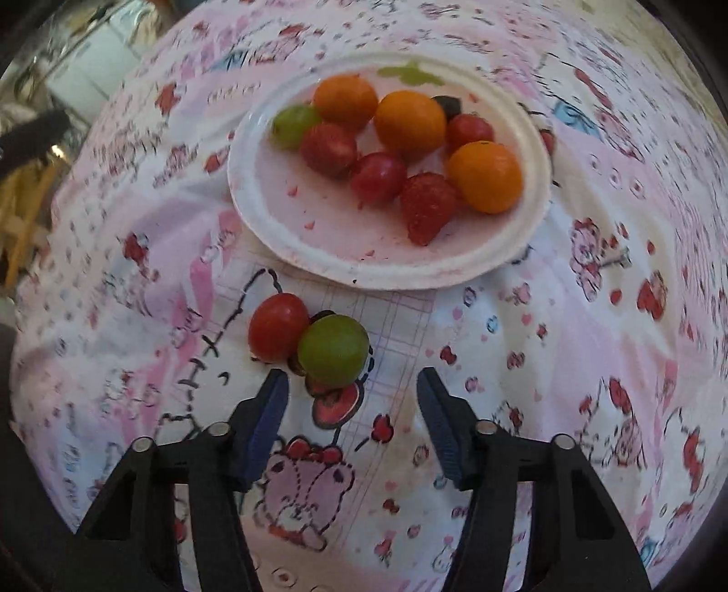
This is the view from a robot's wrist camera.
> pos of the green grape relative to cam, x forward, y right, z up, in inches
(4.6, -0.3, -0.8)
